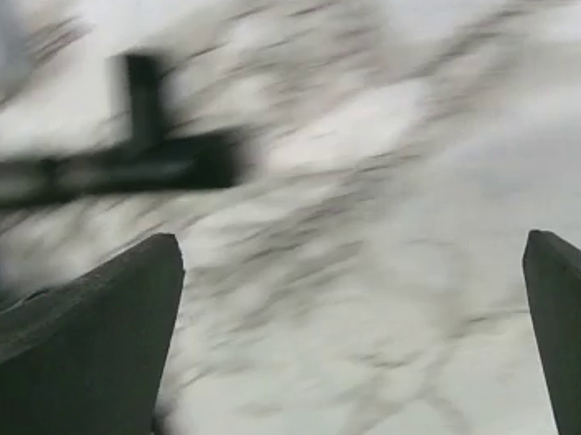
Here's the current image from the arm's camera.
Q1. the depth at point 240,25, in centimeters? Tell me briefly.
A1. Close to 28.1 centimetres.

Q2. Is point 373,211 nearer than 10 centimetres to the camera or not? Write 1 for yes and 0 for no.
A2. 0

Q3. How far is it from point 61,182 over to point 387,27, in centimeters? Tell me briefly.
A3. 16.2 centimetres or so.

